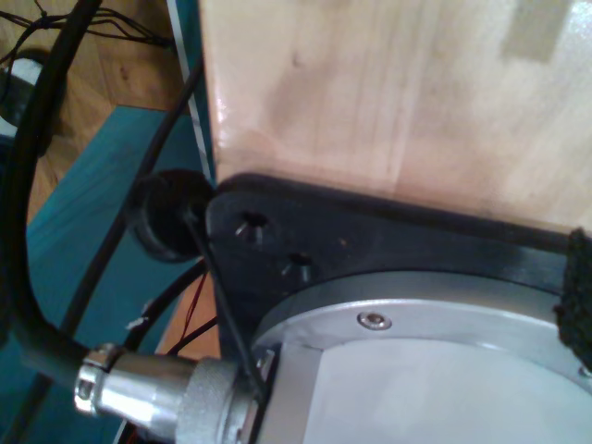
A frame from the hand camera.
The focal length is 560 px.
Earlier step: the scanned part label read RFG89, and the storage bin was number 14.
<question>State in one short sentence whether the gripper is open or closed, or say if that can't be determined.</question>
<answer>It can't be determined, because the gripper's jaws aren't clearly visible.</answer>
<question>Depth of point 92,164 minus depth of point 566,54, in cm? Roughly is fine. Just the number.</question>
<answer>95</answer>
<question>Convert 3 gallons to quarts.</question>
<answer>12 quarts</answer>
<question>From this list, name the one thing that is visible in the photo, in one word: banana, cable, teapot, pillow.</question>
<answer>Cable</answer>
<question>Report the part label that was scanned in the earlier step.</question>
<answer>RFG89</answer>
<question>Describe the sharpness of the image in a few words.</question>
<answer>Slightly blurry and soft</answer>
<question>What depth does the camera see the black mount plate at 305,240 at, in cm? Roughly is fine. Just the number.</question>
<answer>14</answer>
